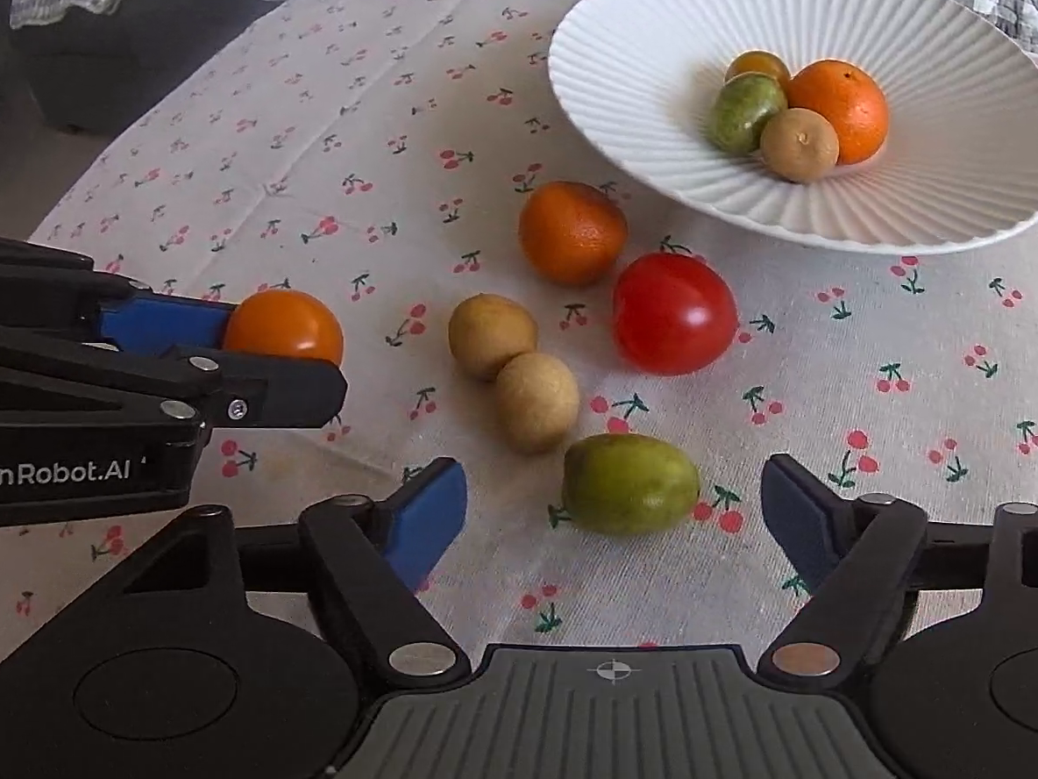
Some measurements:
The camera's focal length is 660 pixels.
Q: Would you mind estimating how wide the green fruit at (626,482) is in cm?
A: 3.5 centimeters
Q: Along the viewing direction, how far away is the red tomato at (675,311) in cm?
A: 18.8 centimeters
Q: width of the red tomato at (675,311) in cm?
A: 3.8 centimeters
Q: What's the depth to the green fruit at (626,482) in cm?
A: 15.9 centimeters
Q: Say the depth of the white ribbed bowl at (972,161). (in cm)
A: 22.4 centimeters
